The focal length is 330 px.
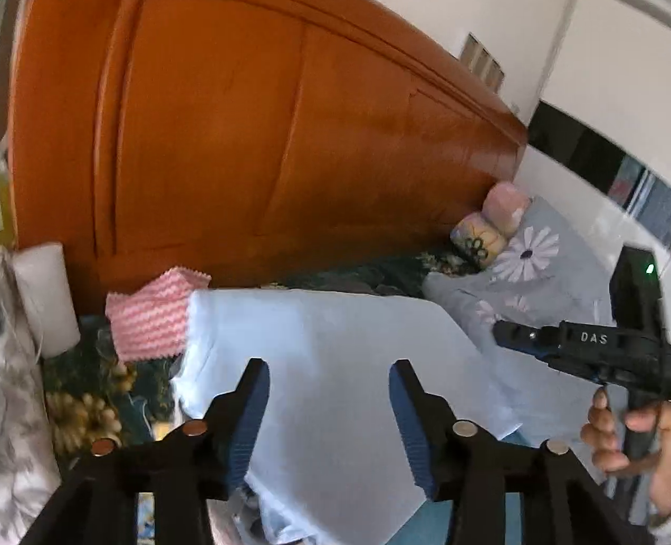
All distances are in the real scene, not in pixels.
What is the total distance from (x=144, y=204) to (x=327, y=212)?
1.225 ft

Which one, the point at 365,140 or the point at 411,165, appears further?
the point at 411,165

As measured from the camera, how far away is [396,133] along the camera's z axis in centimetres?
66.3

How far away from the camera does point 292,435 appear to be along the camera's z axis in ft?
0.53

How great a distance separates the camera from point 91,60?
0.788 ft

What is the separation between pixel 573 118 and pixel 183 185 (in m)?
1.85

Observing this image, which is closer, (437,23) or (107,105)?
(107,105)

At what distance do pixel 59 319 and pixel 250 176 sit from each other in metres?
0.37

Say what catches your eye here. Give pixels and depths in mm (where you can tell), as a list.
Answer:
- pale blue folded garment [347, 331]: 226 mm
- white cylinder [44, 300]
- orange wooden headboard [241, 120]: 432 mm
- floral bedspread [78, 416]: 281 mm
- pink zigzag cloth [152, 321]: 431 mm

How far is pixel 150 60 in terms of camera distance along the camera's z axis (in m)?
0.29

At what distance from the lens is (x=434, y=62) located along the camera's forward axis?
0.63 m

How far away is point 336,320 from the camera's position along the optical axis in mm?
227

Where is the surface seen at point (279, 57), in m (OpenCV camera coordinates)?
(-0.081, -0.326, 0.408)

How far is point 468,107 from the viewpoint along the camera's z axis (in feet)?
2.62

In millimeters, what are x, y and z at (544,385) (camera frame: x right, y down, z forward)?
(431, 228, 536)

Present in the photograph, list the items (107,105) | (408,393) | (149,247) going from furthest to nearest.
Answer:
(149,247)
(107,105)
(408,393)

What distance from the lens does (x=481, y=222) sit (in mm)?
1102

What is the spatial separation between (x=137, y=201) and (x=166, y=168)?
0.06 metres
